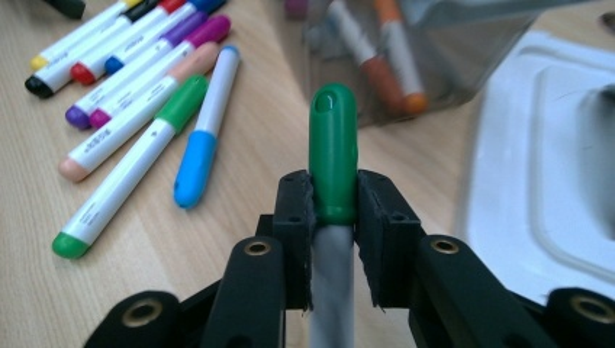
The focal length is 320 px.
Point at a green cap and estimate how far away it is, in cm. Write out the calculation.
Location: (334, 145)
Edges: (309, 155), (357, 155)
Size in the image = 357 - 309 = 48 px
Real size ≈ 1.6 cm
Distance = focal length × real size / size in the image = 320 × 1.6 / 48 = 10.7 cm
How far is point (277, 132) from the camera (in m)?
0.211
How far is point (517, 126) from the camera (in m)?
0.208
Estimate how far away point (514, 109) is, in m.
0.216
